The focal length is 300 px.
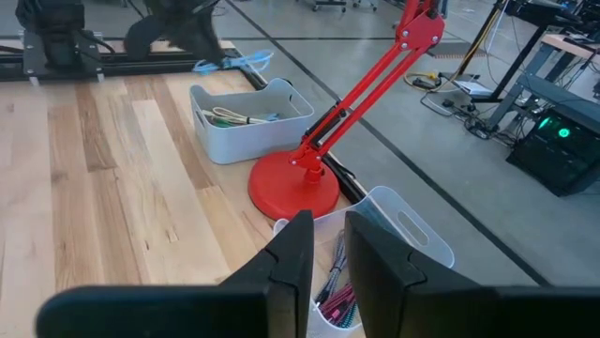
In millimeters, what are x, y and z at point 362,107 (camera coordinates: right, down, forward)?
(84, -86, 414)

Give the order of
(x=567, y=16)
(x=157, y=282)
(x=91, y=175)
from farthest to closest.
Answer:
(x=567, y=16) > (x=91, y=175) > (x=157, y=282)

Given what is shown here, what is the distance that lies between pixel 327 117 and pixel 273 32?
3753 mm

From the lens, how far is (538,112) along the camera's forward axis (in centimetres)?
276.6

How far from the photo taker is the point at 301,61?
3.339 meters

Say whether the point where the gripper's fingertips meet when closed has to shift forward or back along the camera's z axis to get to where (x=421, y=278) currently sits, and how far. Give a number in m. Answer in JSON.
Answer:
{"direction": "back", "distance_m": 0.048}

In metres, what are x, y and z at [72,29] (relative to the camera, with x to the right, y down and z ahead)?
(-0.437, -0.272, 0.586)

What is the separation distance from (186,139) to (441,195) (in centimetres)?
200.1

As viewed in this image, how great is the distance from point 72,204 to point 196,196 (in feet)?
0.517

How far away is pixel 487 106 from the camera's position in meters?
3.315

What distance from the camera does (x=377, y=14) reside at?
538.3 cm

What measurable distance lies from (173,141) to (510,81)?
12.272 ft

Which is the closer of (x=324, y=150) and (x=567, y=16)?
(x=324, y=150)

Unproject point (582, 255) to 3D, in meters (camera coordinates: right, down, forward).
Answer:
(1.845, 0.552, 1.997)

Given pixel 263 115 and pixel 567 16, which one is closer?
pixel 263 115

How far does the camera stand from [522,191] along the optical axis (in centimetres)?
239.0

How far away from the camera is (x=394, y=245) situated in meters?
0.078

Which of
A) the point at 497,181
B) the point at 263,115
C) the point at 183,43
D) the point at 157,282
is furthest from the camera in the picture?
the point at 497,181

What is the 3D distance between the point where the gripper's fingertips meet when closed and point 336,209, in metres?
0.393

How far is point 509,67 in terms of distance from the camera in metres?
3.411

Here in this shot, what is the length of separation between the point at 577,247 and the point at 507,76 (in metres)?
1.857

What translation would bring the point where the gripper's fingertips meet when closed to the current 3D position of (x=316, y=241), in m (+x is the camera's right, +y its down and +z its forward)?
(0.013, 0.082, 0.328)

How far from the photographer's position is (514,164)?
2669mm

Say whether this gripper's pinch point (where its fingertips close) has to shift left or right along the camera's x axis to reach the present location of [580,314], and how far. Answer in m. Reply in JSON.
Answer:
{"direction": "right", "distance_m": 0.023}

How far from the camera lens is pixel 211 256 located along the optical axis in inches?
15.51

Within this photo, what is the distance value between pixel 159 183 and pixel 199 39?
0.216 m

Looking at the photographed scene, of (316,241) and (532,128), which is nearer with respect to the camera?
(316,241)
